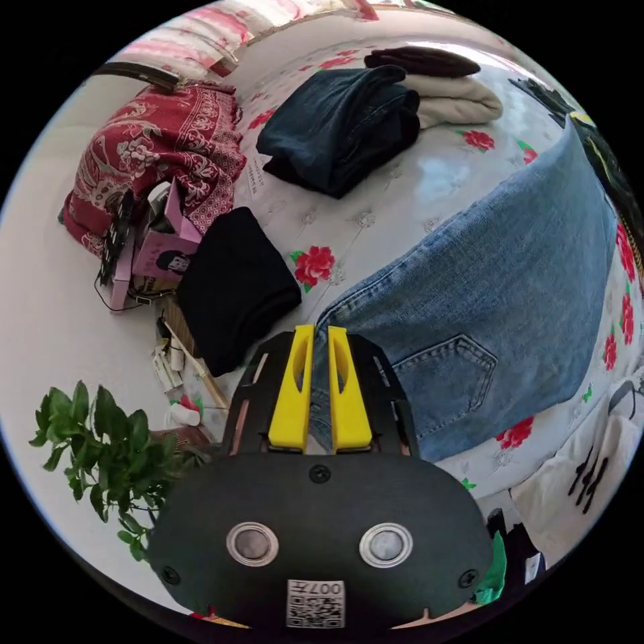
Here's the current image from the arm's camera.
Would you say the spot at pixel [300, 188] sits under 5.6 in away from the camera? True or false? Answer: False
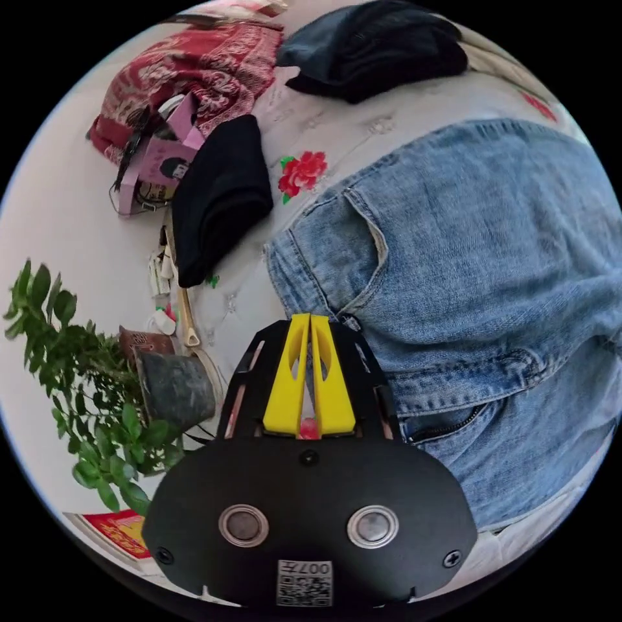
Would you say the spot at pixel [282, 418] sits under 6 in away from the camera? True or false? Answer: True
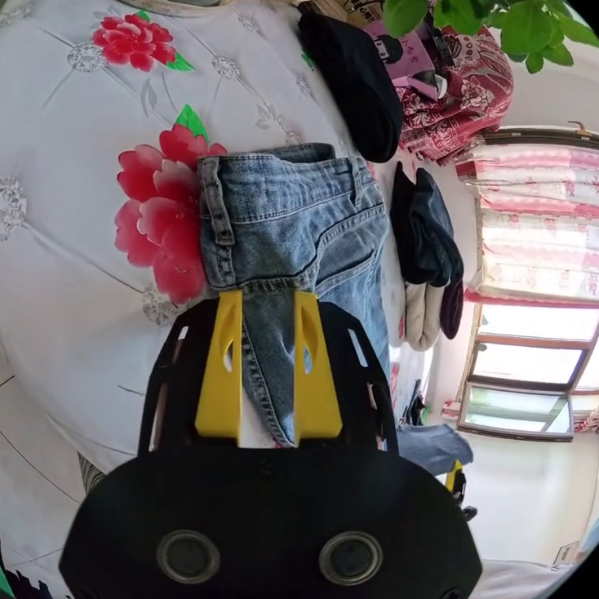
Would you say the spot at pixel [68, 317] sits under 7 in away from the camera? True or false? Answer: True
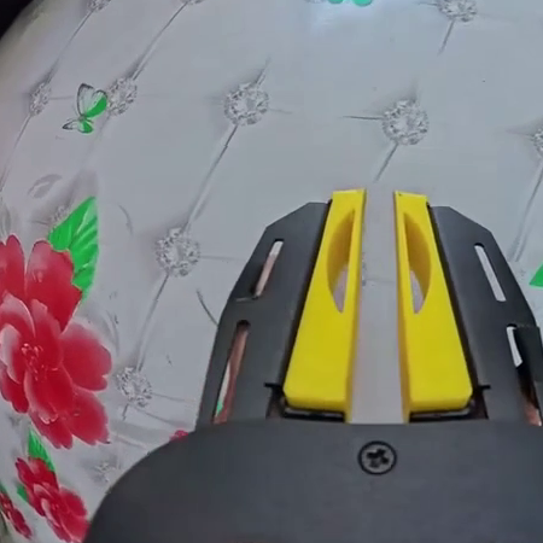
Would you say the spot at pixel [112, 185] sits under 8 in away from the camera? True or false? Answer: False
